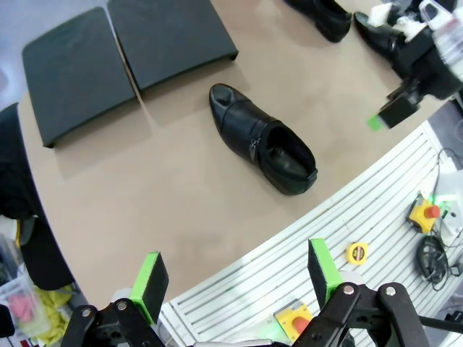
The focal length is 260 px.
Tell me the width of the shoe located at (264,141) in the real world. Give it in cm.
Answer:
I'd estimate 9.6 centimeters.
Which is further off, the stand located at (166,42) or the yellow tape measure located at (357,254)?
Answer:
The yellow tape measure, it's more distant.
